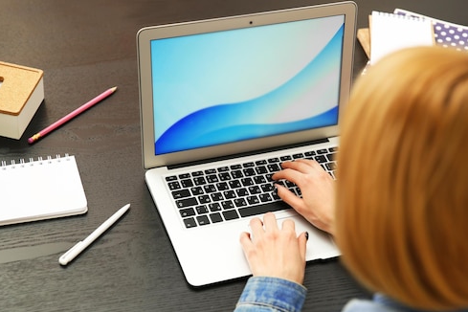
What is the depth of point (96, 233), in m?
1.086
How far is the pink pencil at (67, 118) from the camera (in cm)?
131.1
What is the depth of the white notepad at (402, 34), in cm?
147.0
